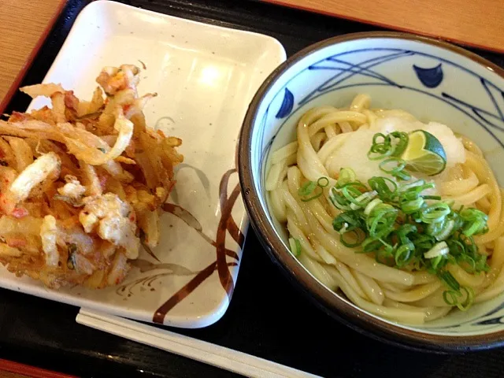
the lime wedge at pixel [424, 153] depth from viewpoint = 44 cm
